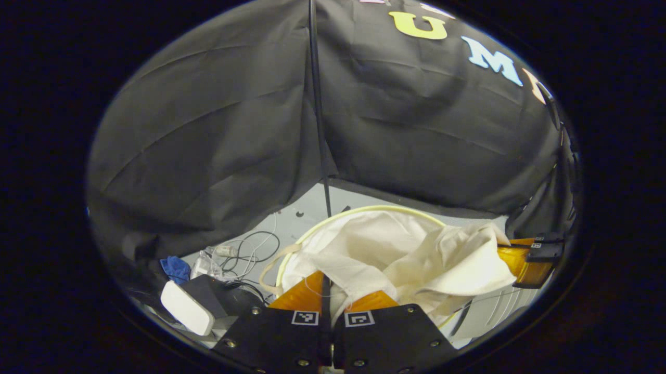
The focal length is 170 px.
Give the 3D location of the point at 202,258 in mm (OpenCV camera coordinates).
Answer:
(-811, 497, 709)

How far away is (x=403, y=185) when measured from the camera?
95.6 centimetres

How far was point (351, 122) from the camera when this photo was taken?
821 millimetres

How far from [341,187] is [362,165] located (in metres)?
0.232

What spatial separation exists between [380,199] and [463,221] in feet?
1.974

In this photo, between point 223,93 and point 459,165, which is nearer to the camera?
point 223,93

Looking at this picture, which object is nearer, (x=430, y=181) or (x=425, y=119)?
(x=425, y=119)

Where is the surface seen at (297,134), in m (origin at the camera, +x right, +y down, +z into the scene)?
(-0.186, -0.333, 0.839)

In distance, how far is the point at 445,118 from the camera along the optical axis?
1.881 feet

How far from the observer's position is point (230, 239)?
0.878 metres

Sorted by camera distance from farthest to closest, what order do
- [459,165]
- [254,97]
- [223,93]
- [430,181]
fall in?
[430,181]
[459,165]
[254,97]
[223,93]

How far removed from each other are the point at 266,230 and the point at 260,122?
27.40 inches

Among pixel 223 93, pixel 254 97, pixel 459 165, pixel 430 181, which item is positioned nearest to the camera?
pixel 223 93

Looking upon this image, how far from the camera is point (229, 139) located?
0.610m

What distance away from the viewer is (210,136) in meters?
0.540

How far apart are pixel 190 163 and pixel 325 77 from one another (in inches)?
31.88

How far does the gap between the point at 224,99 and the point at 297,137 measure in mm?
461

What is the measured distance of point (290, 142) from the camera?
83.3cm

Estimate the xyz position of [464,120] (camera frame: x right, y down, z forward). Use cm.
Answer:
(61.7, -36.2, 52.2)

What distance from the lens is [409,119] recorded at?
674 millimetres

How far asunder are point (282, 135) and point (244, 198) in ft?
1.432

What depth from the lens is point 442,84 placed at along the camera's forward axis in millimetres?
473

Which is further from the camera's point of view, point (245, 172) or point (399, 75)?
point (245, 172)
